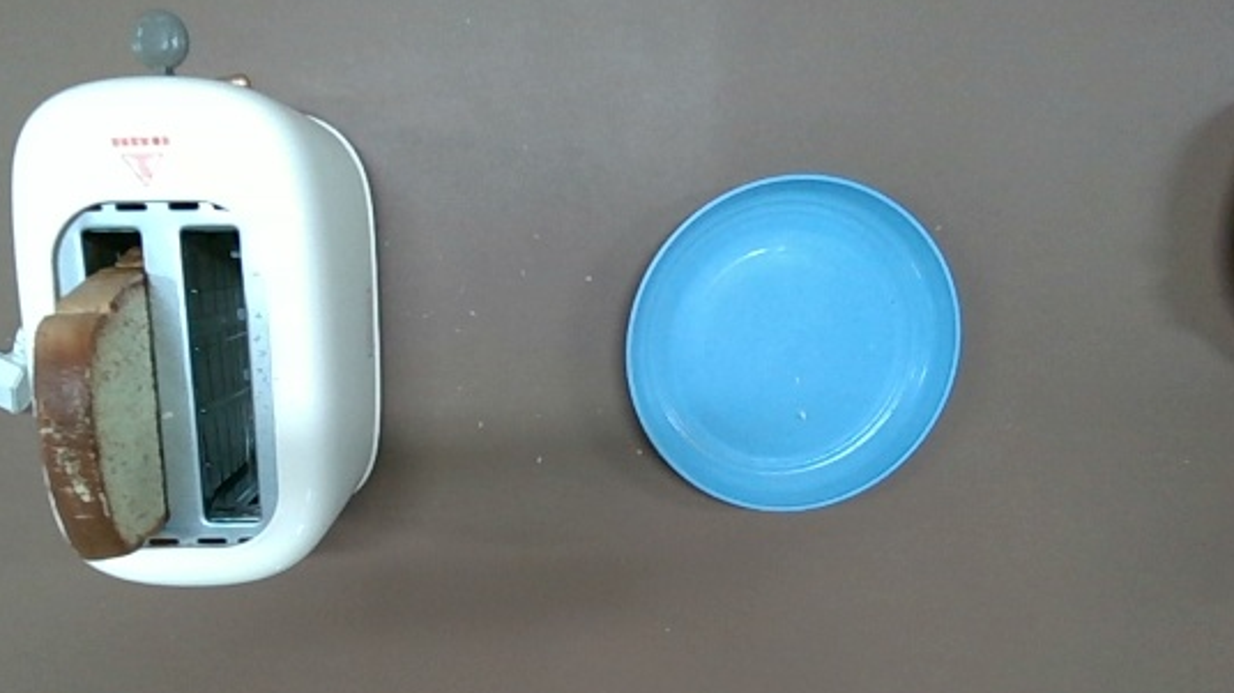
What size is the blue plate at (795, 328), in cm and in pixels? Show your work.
True size ≈ 19.9 cm
Edge pixels: (793, 176), (793, 509)
Size in pixels = 509 − 176 = 333 px
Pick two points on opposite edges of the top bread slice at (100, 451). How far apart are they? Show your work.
True size ≈ 10.7 cm
Edge pixels: (84, 281), (110, 556)
Size in pixels = √((110 − 84)² + (556 − 281)²) = 276 px
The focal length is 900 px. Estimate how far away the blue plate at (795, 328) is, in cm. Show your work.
Distance from the camera = focal length × true size / size in pixels = 900 × 19.9 / 333 = 53.8 cm
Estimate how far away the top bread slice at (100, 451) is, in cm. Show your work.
Distance from the camera = focal length × true size / size in pixels = 900 × 10.7 / 276 = 34.9 cm
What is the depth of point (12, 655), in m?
0.585
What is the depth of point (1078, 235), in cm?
53.7
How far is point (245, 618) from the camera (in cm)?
58.1
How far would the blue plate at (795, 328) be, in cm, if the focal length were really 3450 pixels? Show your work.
Distance from the camera = focal length × true size / size in pixels = 3450 × 19.9 / 333 = 206.2 cm
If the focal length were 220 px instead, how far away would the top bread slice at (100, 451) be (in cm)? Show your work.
Distance from the camera = focal length × true size / size in pixels = 220 × 10.7 / 276 = 8.5 cm
